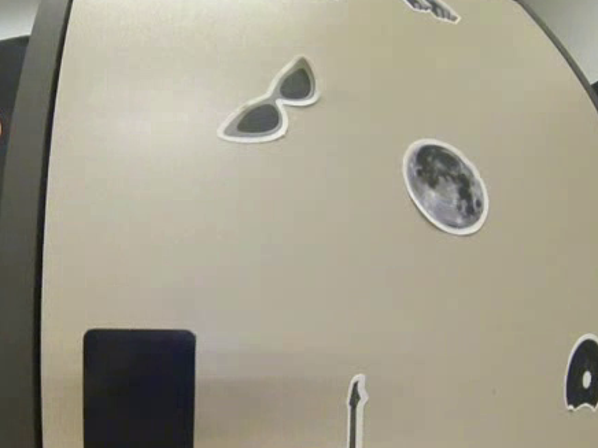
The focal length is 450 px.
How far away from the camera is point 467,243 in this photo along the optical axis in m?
0.188

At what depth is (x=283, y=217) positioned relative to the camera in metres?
0.167

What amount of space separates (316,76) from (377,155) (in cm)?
5.0

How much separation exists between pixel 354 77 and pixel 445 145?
0.053m

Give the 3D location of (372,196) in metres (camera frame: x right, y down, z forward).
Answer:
(0.030, -0.014, 0.182)

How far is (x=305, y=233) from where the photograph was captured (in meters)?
0.167

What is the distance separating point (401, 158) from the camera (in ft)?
0.638

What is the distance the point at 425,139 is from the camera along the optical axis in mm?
203

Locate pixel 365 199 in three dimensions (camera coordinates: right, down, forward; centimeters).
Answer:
(2.7, -1.2, 18.0)

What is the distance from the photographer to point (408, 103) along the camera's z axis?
0.209 meters

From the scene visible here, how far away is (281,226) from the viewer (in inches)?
6.51

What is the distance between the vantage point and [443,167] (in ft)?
0.655

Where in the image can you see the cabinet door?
(349,280)
